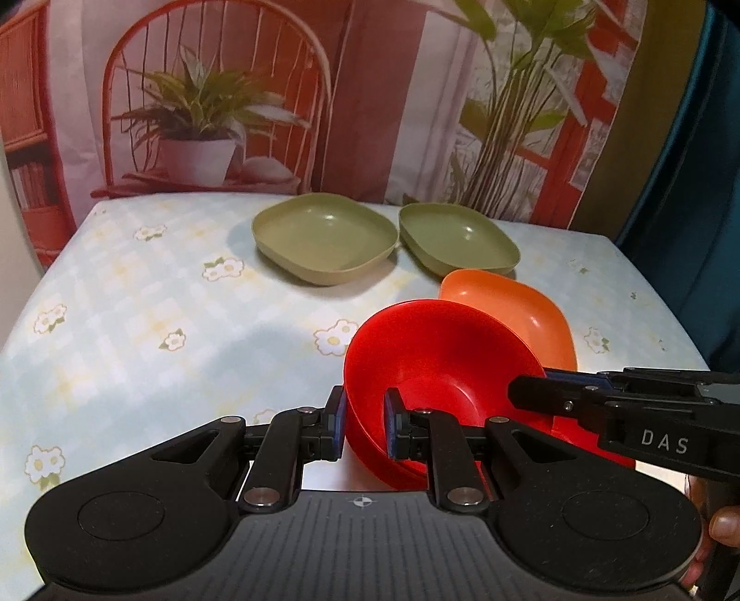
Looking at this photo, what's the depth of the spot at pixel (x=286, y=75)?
15.7 inches

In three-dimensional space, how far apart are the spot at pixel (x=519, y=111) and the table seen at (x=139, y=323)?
22.7 inches

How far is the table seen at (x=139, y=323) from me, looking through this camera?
10.2 inches

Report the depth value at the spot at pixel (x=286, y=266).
12.4 inches

